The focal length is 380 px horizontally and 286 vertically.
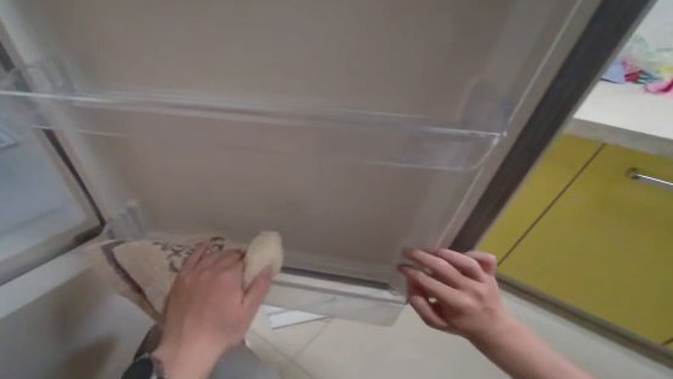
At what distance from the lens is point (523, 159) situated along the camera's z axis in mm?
347

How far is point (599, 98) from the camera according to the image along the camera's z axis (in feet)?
3.081

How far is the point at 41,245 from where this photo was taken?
1.818ft

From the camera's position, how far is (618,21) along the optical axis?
9.69 inches

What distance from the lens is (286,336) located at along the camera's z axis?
114.3 cm

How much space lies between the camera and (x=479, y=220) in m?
0.421

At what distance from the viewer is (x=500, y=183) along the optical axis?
1.227ft

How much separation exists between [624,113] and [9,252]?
3.872 ft

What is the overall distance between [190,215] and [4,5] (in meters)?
0.352

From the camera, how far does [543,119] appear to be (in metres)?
0.311

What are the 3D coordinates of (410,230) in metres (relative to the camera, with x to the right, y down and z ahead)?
(0.080, 0.058, 0.465)

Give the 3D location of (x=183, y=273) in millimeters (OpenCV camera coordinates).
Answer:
(-162, 114, 393)

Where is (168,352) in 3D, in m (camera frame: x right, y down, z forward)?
(-0.151, 0.188, 0.339)

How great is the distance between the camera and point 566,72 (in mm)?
278
